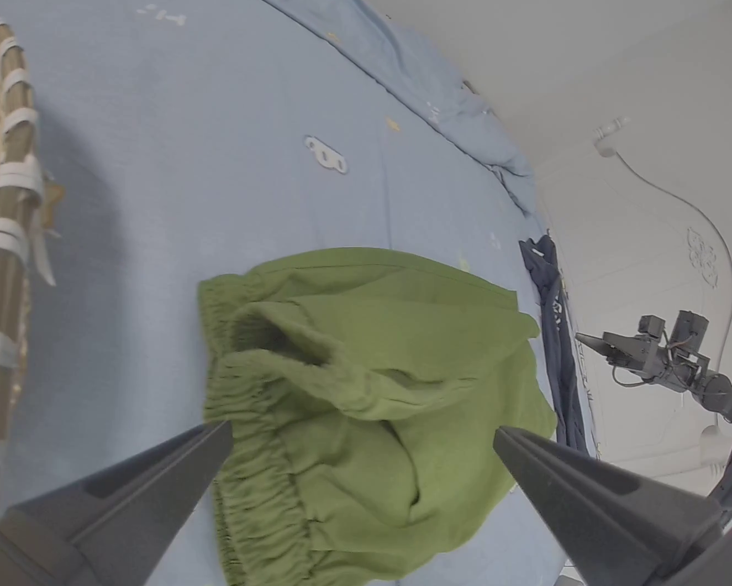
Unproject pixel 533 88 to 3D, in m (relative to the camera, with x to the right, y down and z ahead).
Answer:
(0.993, -1.194, 1.299)

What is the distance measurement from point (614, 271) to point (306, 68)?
117.6cm

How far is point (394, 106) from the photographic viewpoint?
16.84 inches

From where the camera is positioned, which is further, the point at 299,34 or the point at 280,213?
the point at 299,34

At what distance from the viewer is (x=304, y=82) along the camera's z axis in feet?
0.907

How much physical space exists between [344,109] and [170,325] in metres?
0.313

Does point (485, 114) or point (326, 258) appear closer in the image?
point (326, 258)

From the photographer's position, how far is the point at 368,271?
224mm

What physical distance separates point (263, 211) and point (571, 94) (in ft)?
6.074

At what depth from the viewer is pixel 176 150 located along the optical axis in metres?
0.155

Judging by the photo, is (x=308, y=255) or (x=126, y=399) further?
(x=308, y=255)

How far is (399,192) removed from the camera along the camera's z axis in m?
0.331

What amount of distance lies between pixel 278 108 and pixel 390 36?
1.228ft

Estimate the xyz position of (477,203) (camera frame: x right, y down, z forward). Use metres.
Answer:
(0.225, -0.179, 0.539)

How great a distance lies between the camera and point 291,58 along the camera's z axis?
27.7 centimetres

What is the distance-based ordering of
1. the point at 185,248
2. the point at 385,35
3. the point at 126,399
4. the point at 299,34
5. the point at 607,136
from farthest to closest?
the point at 607,136 → the point at 385,35 → the point at 299,34 → the point at 185,248 → the point at 126,399

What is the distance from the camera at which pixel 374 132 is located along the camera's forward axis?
0.340m

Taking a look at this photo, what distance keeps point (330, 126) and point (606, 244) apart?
1164 millimetres

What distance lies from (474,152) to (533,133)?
1.108 m

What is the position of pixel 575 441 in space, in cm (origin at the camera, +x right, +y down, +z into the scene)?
(47.2, 33.5, 51.0)

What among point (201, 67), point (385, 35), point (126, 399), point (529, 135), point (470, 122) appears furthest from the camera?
point (529, 135)

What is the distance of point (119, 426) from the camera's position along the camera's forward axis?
0.322 feet

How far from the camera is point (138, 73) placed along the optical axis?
0.468ft
